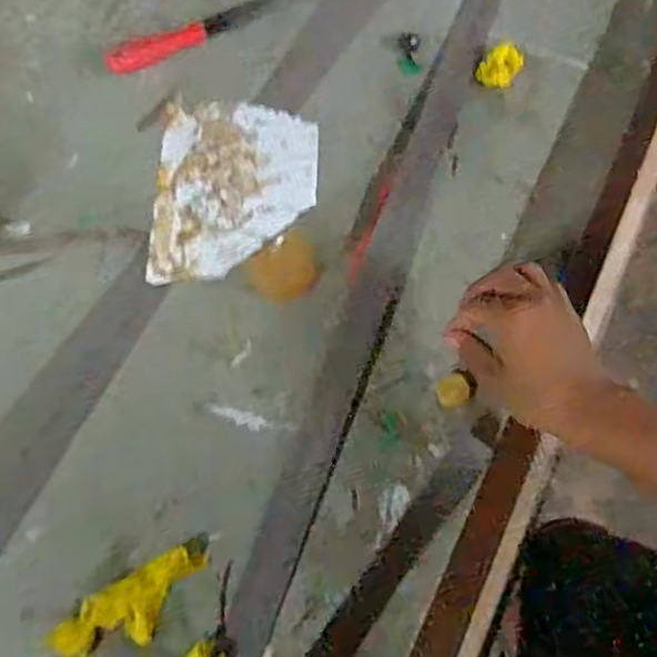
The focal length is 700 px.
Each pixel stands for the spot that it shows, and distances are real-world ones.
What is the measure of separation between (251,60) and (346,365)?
0.348 metres

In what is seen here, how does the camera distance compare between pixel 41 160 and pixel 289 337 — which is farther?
pixel 41 160

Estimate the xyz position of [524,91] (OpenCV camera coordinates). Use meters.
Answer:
(0.208, -0.252, 0.693)

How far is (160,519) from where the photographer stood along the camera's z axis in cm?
62.3

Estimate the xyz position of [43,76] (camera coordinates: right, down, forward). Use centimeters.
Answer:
(-30.0, -27.3, 76.3)

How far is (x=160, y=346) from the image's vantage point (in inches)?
26.19

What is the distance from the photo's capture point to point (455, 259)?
2.110ft

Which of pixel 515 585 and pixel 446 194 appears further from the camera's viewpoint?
pixel 446 194

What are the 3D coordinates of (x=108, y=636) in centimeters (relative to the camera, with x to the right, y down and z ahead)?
(-16.0, 22.7, 60.3)

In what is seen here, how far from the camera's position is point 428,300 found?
2.098ft

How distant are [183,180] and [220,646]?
1.149 ft

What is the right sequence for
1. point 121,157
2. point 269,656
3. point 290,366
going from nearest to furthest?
point 269,656
point 290,366
point 121,157

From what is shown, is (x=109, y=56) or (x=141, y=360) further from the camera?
(x=109, y=56)

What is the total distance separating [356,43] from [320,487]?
17.78 inches

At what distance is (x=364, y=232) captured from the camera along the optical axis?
0.664 m

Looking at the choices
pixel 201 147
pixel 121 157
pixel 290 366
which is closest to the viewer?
pixel 201 147

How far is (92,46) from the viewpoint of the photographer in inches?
30.00

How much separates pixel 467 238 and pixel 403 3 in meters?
0.283

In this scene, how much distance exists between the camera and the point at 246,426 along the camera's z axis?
25.08 inches

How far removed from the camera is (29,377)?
0.667 m

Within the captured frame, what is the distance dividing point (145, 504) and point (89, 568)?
5.9 cm

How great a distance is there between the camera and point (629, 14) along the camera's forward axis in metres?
0.694

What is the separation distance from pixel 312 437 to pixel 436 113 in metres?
0.342
